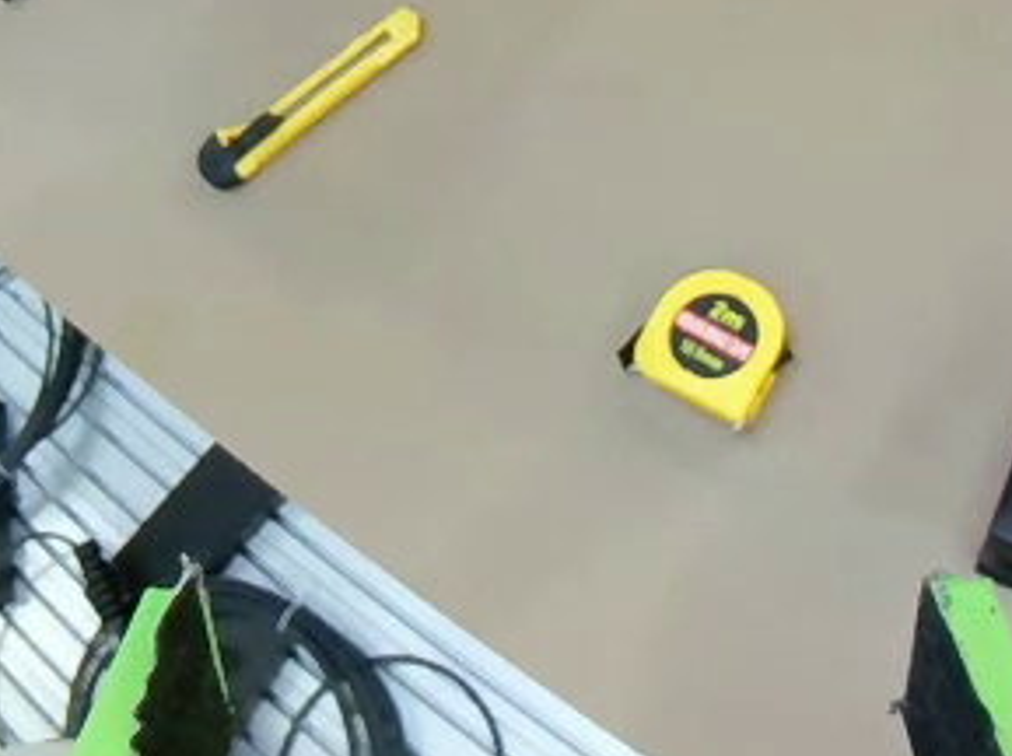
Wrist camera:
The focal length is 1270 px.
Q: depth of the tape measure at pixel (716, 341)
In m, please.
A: Looks like 0.534 m.
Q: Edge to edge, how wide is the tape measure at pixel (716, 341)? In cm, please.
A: roughly 6.0 cm
